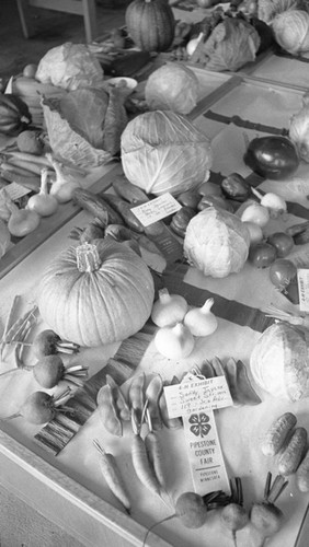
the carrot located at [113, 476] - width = 0.03 meters
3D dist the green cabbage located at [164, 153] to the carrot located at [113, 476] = 0.81 meters
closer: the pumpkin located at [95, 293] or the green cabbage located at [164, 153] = the pumpkin
